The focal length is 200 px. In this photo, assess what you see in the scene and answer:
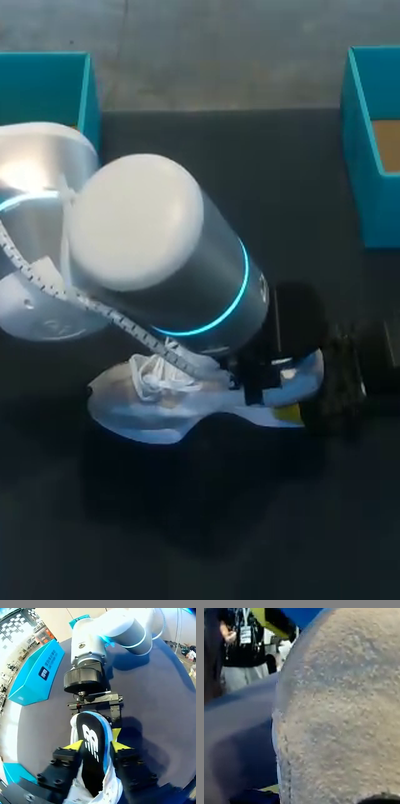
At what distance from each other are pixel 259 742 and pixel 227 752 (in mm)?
43

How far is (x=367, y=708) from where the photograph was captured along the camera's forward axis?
5.0 centimetres

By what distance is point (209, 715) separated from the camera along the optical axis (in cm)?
36.1

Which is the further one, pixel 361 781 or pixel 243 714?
pixel 243 714

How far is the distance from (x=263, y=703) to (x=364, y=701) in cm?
35.3

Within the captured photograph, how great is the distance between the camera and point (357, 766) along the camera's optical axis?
0.163 ft

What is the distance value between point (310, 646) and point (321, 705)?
0.059 feet

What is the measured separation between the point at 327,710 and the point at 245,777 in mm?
153

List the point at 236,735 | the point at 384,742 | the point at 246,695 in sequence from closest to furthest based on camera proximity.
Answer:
the point at 384,742
the point at 236,735
the point at 246,695

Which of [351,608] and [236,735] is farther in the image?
[236,735]

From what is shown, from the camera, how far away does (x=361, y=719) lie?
0.164 feet

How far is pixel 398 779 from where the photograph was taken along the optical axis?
1.79 inches

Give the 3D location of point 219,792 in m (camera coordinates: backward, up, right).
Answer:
(-0.161, -0.073, -0.080)

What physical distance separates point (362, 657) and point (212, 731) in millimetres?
295

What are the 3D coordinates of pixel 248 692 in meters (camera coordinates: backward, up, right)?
(-0.490, 0.031, -0.134)

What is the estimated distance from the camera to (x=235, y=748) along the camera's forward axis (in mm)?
234

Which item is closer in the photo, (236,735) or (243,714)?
(236,735)

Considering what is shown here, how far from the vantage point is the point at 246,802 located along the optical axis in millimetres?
81

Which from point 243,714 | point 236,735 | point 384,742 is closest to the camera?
point 384,742

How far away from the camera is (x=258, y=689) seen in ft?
1.70

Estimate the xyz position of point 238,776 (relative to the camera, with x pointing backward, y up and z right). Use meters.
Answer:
(-0.182, -0.065, -0.066)

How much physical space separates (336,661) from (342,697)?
10 mm

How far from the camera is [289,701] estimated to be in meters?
0.06
